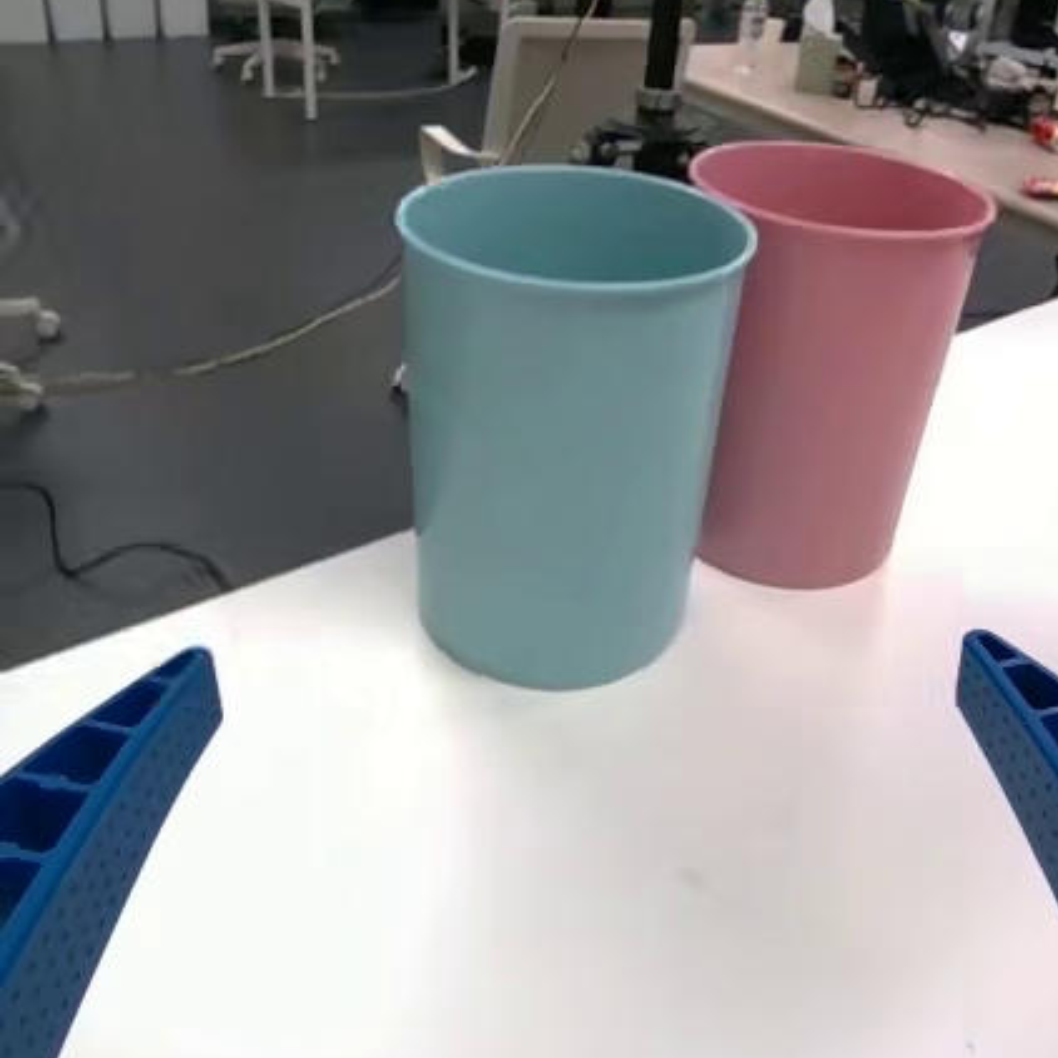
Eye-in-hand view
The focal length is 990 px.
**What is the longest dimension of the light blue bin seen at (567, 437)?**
10.6 inches

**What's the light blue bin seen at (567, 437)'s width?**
5.7 inches

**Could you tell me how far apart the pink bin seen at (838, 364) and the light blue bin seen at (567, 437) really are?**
6.4 inches

